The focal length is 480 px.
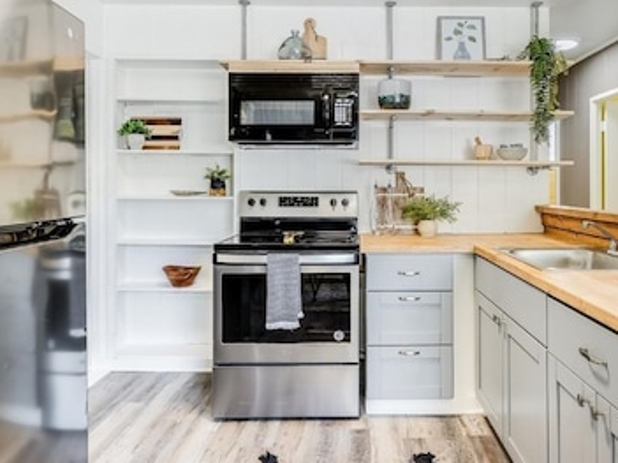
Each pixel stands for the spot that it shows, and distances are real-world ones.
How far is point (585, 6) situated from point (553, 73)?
2.78 ft

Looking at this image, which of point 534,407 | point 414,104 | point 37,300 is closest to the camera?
point 37,300

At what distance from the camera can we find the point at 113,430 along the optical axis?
8.63 feet

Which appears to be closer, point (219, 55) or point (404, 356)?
point (404, 356)

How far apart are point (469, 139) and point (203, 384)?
7.47 feet

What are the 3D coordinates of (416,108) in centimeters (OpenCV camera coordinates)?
(72, -82, 308)

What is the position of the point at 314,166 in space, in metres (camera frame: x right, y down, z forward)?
(0.05, -0.43, 3.13)

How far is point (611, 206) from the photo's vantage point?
459 centimetres

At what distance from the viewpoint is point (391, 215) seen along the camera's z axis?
313cm

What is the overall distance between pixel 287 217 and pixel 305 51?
3.36ft

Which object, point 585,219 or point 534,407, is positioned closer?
point 534,407

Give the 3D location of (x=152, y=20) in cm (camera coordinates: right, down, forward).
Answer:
(-102, -141, 319)

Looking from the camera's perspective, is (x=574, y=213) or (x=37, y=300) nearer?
(x=37, y=300)

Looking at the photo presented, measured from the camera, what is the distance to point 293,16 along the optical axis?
309 cm

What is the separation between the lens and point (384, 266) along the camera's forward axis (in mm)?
2524

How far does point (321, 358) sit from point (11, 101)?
6.62ft

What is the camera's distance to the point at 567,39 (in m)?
3.91

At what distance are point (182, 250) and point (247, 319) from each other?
3.17 ft

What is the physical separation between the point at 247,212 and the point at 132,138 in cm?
88

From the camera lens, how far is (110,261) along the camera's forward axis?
3.27m

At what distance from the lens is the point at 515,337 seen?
76.0 inches

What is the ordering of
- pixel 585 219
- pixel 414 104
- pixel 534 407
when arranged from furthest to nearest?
pixel 414 104
pixel 585 219
pixel 534 407

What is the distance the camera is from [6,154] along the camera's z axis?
2.88ft
